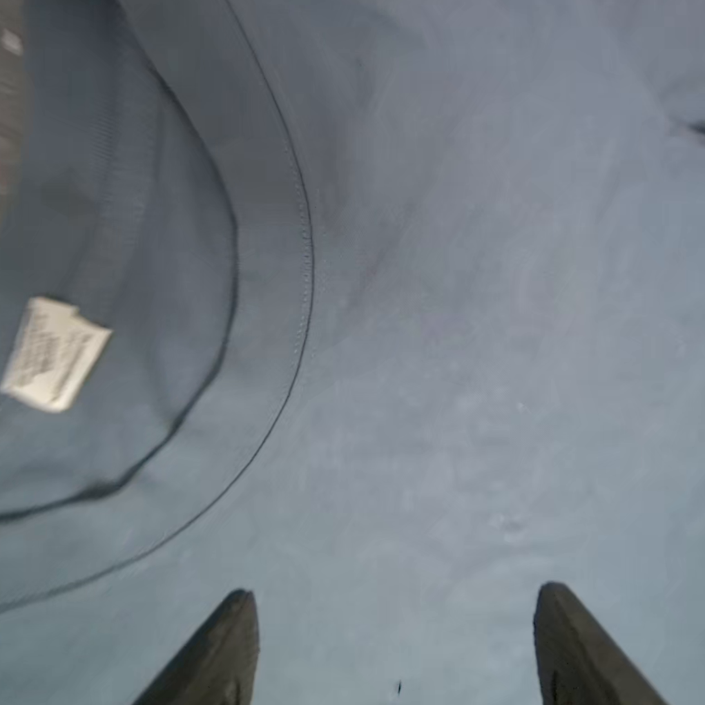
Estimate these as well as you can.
Operator: If the hand sits mid-frame, which side of it, right or left, has less room to spare because of the cloth at <475, 364>?
Robot: right
Operator: Pushing it away from the image centre, which direction does the cloth at <475, 364> go: right or left?
Robot: right
